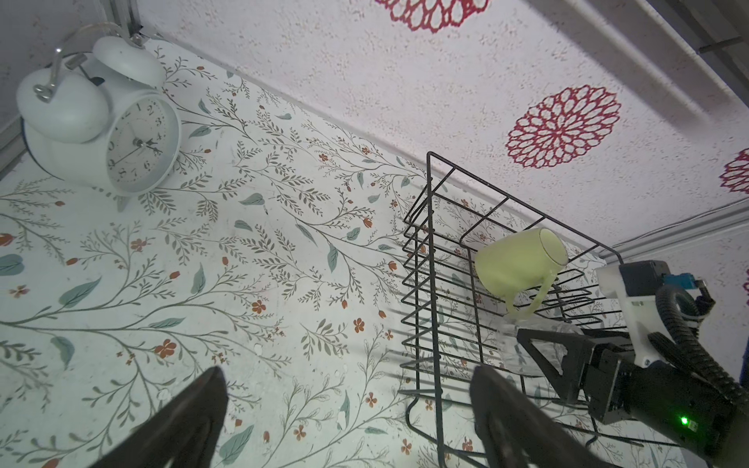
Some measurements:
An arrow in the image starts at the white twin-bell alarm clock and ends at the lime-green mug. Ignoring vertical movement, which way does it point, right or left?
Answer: Right
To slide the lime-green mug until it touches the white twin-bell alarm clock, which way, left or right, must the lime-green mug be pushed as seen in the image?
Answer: Left
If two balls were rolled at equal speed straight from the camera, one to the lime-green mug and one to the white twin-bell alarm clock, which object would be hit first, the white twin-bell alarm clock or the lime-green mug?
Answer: The white twin-bell alarm clock
